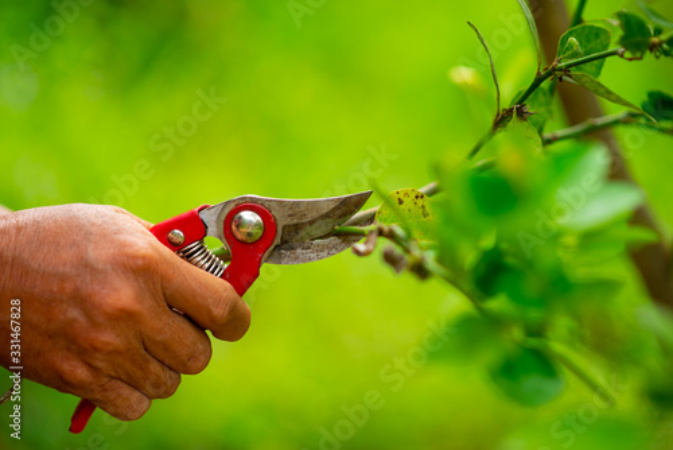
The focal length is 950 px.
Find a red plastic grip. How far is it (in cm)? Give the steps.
Location: (232, 274)
Endpoints: (70, 430), (261, 206)
Span in the image = sqrt((261 - 70)^2 + (430 - 206)^2) = 294 px
Physical span: about 16.6 cm
Distance = focal length * physical span / span in the image = 950 * 16.6 / 294 = 53.6 cm
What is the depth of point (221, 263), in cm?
55.2
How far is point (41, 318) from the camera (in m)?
0.524
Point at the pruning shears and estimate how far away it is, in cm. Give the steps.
Location: (253, 240)
Endpoints: (73, 415), (369, 191)
Span in the image = sqrt((369 - 73)^2 + (415 - 191)^2) = 371 px
Physical span: about 20.8 cm
Distance = focal length * physical span / span in the image = 950 * 20.8 / 371 = 53.3 cm
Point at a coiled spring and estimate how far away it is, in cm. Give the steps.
Location: (202, 258)
Endpoints: (183, 248), (224, 271)
Span in the image = sqrt((224 - 183)^2 + (271 - 248)^2) = 47 px
Physical span: about 2.7 cm
Distance = focal length * physical span / span in the image = 950 * 2.7 / 47 = 54.6 cm
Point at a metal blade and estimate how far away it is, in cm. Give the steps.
Location: (296, 224)
Endpoints: (203, 221), (358, 237)
Span in the image = sqrt((358 - 203)^2 + (237 - 221)^2) = 156 px
Physical span: about 8.6 cm
Distance = focal length * physical span / span in the image = 950 * 8.6 / 156 = 52.4 cm
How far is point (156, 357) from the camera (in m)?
0.549
